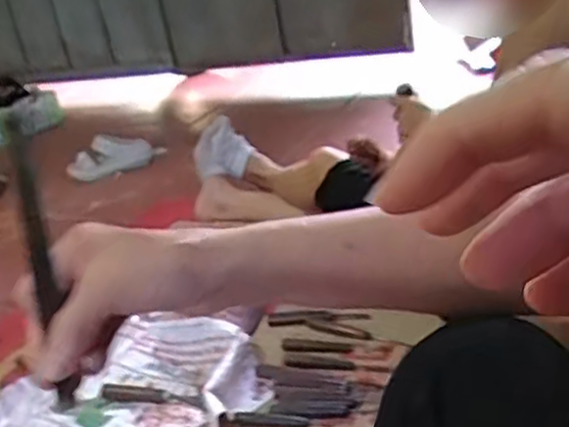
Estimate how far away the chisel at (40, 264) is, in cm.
38.4
